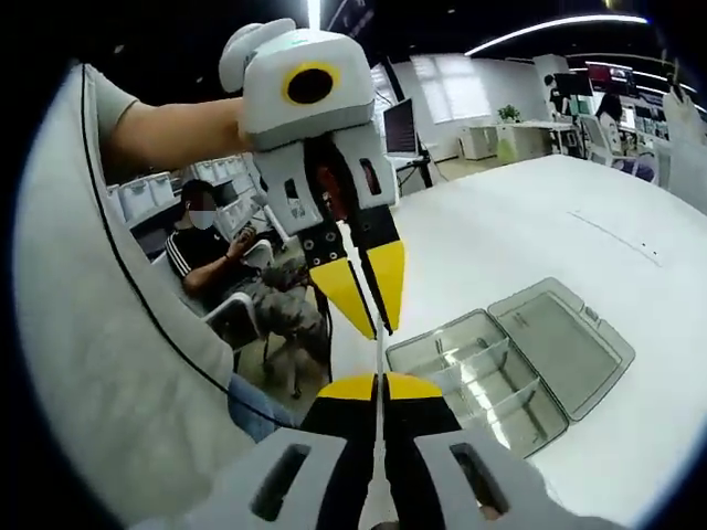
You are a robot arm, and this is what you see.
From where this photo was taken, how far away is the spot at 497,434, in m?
About 0.150 meters

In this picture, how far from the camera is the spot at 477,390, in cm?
About 19.8 centimeters

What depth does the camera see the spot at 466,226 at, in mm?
About 482 millimeters

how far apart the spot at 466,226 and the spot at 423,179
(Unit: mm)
About 618 millimeters

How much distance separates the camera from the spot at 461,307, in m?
About 0.303 meters

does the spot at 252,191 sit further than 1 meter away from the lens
Yep

